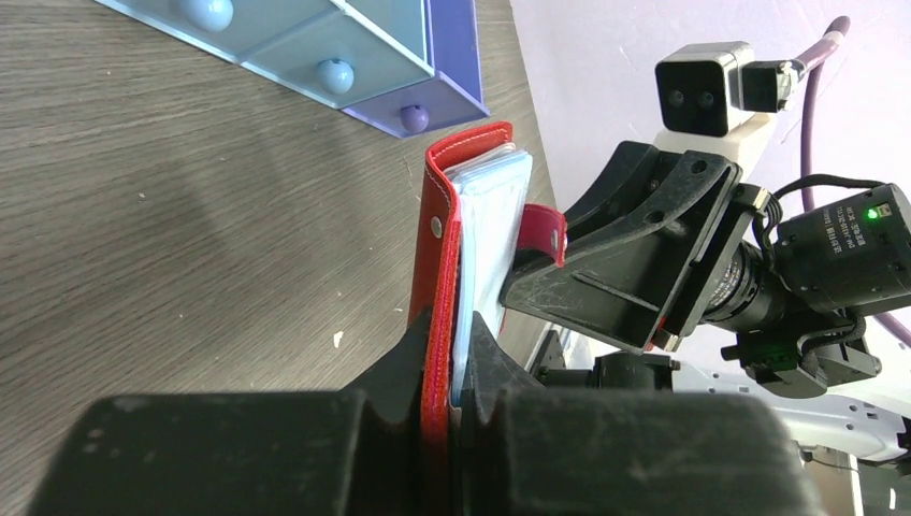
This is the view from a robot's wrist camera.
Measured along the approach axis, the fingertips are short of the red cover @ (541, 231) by 50 millimetres.
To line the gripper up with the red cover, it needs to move 39 millimetres right.
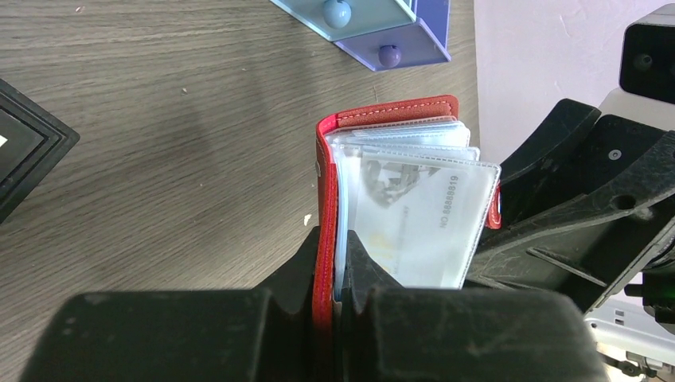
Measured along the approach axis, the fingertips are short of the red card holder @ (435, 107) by 41 millimetres.
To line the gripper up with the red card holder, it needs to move 45 millimetres right.
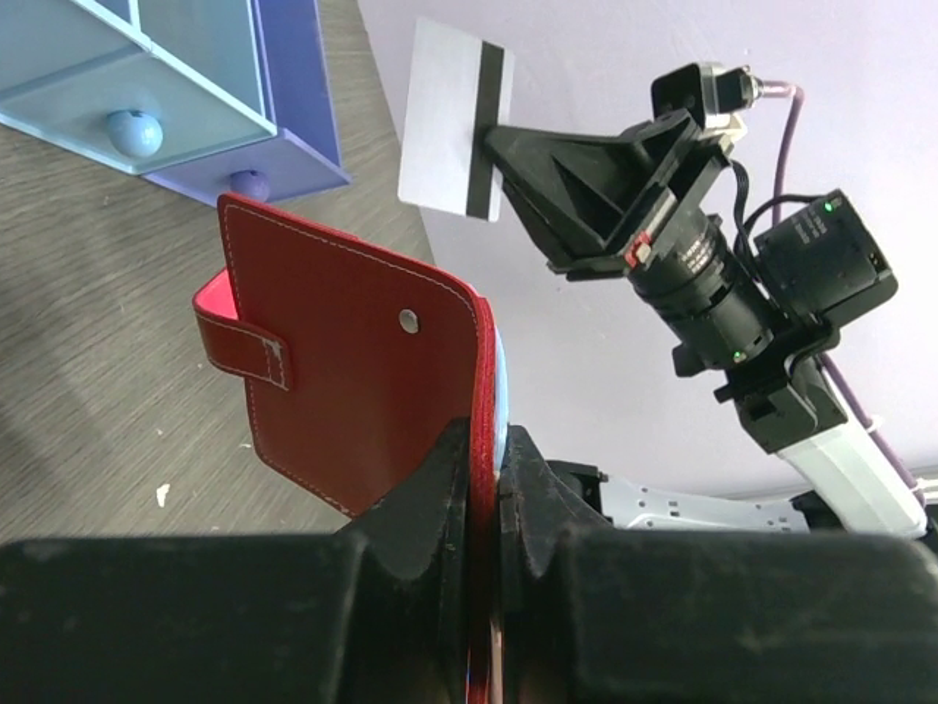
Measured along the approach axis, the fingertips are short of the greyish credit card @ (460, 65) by 212 millimetres.
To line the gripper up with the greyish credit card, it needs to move 12 millimetres left.
